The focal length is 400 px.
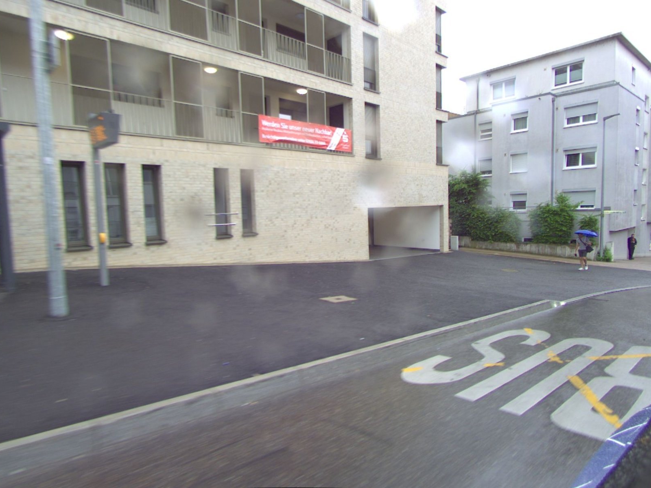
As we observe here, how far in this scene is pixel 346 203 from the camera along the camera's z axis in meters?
17.0

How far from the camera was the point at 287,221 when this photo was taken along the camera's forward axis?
14.7 m

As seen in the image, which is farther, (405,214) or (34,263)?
(405,214)

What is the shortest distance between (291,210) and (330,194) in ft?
7.15

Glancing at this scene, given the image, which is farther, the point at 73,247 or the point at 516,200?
the point at 516,200

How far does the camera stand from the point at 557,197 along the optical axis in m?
29.1

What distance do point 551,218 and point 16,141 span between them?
27.5 m

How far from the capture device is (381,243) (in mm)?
26397

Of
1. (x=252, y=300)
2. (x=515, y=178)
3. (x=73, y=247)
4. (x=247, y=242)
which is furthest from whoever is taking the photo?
(x=515, y=178)

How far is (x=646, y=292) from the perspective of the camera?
13.0 metres

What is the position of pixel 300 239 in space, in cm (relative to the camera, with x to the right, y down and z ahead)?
(-97, -17, 1520)

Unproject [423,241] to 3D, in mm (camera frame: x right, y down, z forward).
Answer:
(5725, -149, 24340)

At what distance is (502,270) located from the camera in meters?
16.7

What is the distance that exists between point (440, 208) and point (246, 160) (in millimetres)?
13664

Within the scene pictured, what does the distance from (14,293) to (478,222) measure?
2820 cm

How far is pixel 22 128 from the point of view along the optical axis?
8.73 metres

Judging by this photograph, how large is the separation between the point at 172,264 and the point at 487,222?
23.7 metres

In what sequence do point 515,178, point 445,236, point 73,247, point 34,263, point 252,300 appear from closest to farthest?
point 252,300
point 34,263
point 73,247
point 445,236
point 515,178

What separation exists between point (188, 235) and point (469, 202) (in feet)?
78.1

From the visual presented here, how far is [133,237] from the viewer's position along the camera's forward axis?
35.1 ft

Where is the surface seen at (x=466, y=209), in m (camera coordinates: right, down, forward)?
(10.12, -2.42, 29.94)

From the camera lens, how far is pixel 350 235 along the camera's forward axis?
17.3 m

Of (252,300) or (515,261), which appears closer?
(252,300)
